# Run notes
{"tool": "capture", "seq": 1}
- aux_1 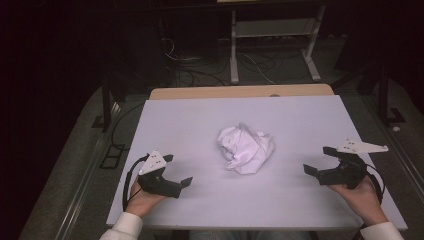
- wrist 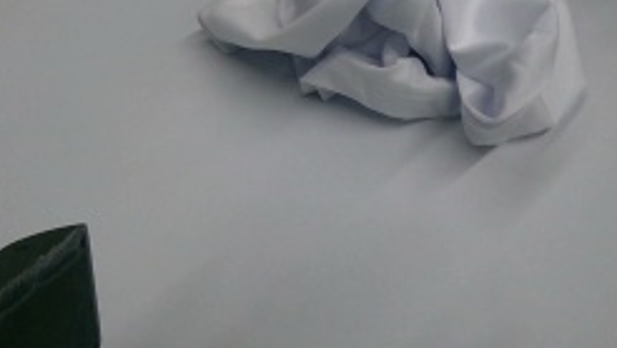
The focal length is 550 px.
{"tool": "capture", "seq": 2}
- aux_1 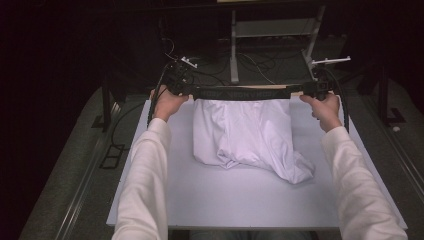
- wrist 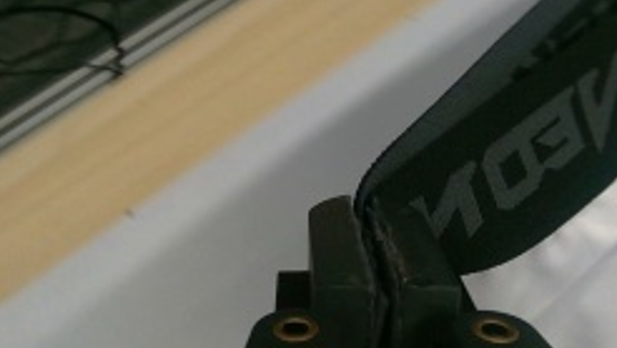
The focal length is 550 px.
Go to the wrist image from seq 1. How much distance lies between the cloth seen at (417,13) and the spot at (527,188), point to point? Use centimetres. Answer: 8.7cm
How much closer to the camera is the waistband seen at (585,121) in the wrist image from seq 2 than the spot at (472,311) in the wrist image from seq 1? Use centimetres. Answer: 5.6cm
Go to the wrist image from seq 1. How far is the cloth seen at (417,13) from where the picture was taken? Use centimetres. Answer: 22.6cm
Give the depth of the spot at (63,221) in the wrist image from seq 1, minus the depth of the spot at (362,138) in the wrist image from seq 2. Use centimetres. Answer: -9.0cm
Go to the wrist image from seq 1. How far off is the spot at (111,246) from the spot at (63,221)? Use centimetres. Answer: 2.5cm
